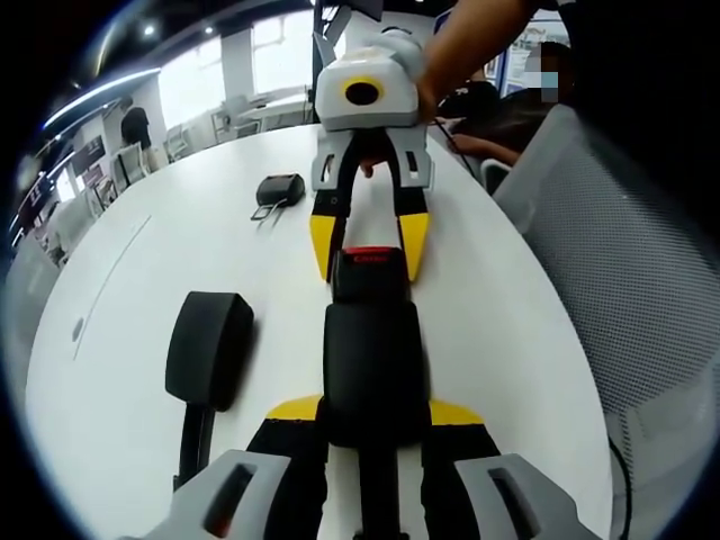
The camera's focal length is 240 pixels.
[INFO] the spot at (519, 228) camera range: 25 centimetres.
[INFO] line length the spot at (405, 160) to the spot at (334, 411): 18 centimetres.
[INFO] depth at the spot at (221, 128): 282 centimetres.
[INFO] camera distance difference the spot at (444, 186) vs the spot at (273, 304): 12 centimetres.
[INFO] spatial distance the spot at (519, 228) to the spot at (494, 273): 12 centimetres.
